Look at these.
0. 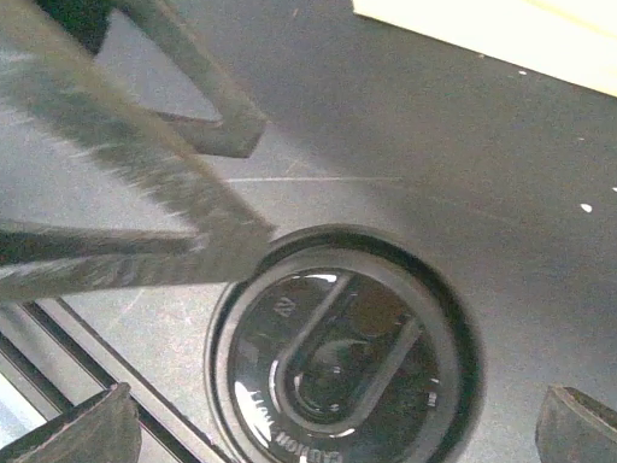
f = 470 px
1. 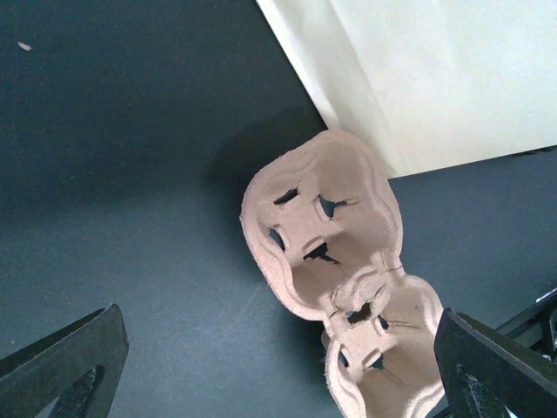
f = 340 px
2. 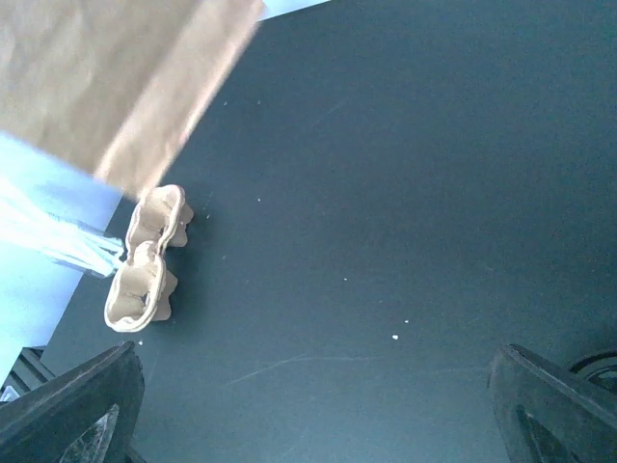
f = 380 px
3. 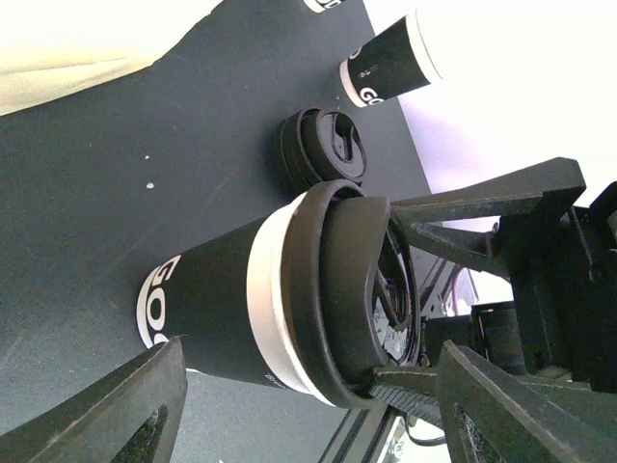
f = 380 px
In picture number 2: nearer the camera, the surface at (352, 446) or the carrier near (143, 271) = The surface at (352, 446).
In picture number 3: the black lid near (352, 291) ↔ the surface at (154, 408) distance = 2.4 inches.
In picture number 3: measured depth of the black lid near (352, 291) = 4.5 inches.
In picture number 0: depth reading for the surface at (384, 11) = 10.2 inches.
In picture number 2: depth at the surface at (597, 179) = 12.0 inches.
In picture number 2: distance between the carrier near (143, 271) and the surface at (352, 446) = 14.0 inches.
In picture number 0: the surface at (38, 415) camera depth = 11.1 inches.
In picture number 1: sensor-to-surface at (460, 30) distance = 6.2 inches.
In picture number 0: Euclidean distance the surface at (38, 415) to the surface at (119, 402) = 9.7 inches.
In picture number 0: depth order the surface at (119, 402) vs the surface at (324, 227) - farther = The surface at (324, 227).
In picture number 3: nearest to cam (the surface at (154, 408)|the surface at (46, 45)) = The surface at (154, 408).
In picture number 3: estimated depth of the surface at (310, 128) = 12.1 inches.
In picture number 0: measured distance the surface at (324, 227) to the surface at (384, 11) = 4.8 inches.
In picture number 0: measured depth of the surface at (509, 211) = 9.6 inches.
